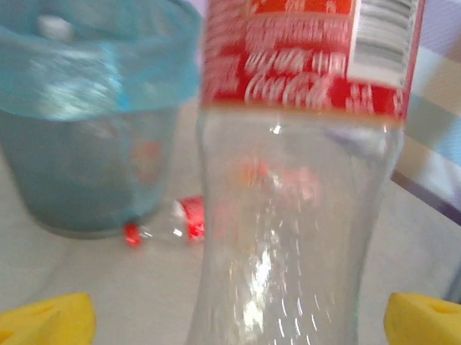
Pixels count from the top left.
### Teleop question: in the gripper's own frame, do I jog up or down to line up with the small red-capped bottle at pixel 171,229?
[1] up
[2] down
2

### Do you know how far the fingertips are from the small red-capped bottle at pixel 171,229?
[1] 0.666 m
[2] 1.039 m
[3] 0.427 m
3

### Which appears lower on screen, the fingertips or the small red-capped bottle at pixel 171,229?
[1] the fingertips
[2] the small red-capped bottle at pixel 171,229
1

